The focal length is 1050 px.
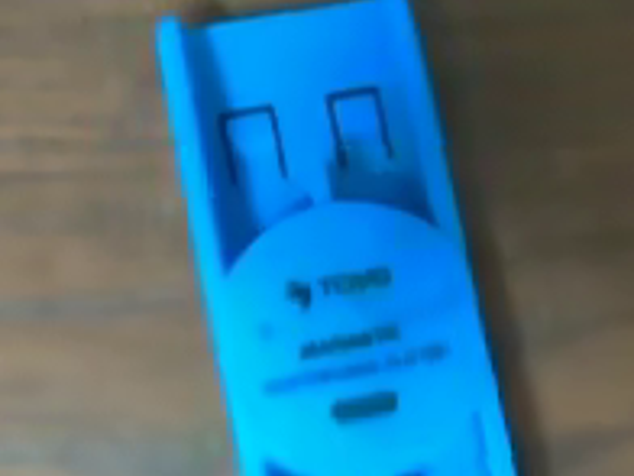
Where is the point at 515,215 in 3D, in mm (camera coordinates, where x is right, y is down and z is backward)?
(44, -5, -230)

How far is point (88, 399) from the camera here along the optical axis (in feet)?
0.750

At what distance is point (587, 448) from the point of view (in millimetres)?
223

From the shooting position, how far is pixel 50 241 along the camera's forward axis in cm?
23.3

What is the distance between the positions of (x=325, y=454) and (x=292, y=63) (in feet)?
0.263

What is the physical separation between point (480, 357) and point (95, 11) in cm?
11.3

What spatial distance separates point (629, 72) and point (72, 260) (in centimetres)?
12.9

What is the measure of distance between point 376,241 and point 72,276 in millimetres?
70

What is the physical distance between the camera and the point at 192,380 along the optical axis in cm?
22.8

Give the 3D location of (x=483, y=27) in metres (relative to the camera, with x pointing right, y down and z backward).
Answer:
(0.038, -0.047, -0.236)

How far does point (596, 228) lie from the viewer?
22.9 centimetres

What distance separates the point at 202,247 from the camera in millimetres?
207

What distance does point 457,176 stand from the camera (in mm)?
232

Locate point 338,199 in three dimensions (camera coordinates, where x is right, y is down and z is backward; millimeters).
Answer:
(5, -8, -216)

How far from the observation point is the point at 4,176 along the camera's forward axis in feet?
0.772

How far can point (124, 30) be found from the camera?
23.9 centimetres

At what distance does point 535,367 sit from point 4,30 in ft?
0.441

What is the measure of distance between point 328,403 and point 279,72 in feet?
0.227
